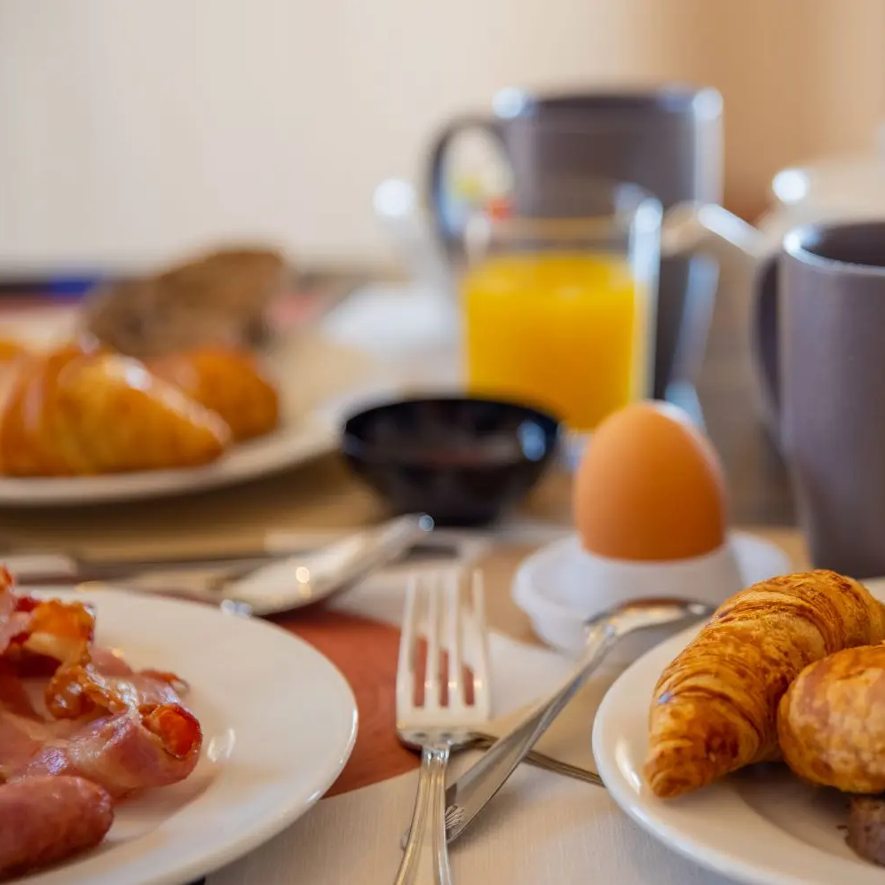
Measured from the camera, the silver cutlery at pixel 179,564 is 78 centimetres away.
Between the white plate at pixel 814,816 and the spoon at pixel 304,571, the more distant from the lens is the spoon.
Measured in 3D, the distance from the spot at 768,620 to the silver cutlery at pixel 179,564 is 27 centimetres.
